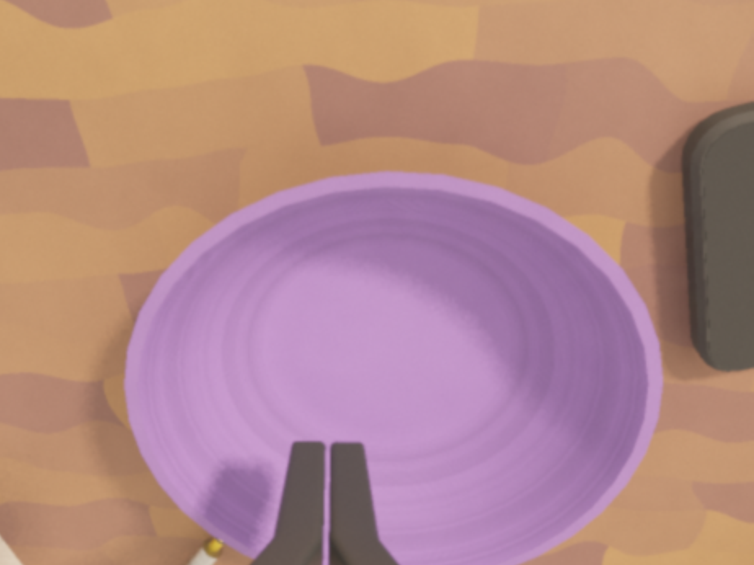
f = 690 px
(1) Straight-line distance, gripper fingertips to pixel (x=452, y=319)? [centimetres]
Solution: 5 centimetres
(2) What's the left-right separation from the fingertips to the bowl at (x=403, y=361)? [centimetres]
Solution: right by 2 centimetres
(3) What's the distance from the claw tips to the plug?
Options: 10 centimetres | 17 centimetres
Solution: 10 centimetres
(4) I need to know whether pixel (x=467, y=407) is less than 4.1 centimetres from the hand's fingertips.
Options: Yes | No
Solution: No
(5) From the fingertips, how far forward (along the gripper axis) is the bowl?
Options: 8 centimetres | 4 centimetres
Solution: 4 centimetres
